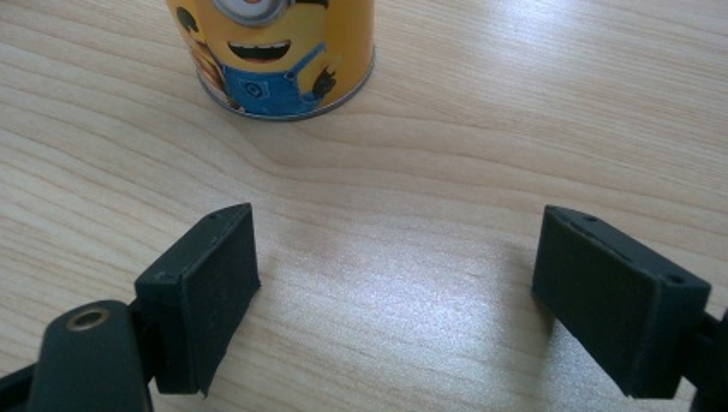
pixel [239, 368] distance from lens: 9 centimetres.
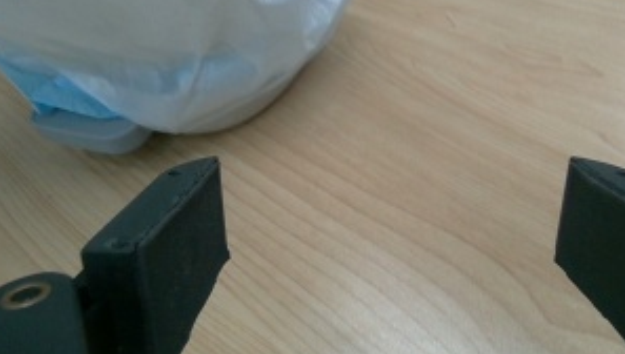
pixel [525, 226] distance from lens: 20 centimetres.
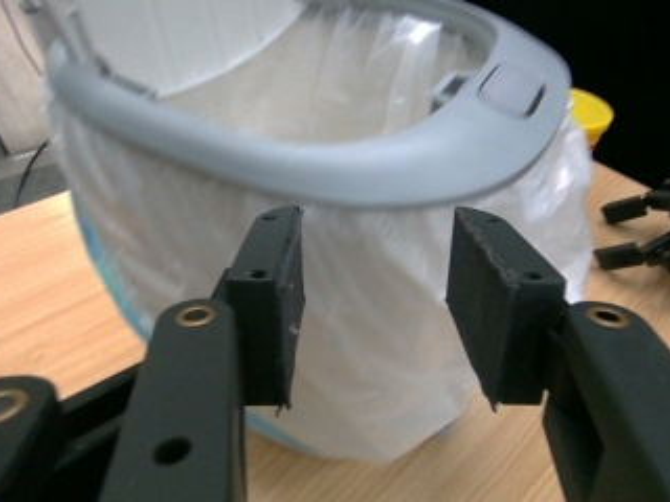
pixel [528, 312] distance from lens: 8 centimetres.
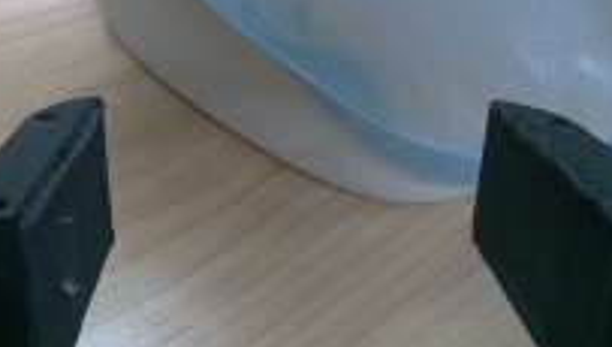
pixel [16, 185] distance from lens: 8 centimetres.
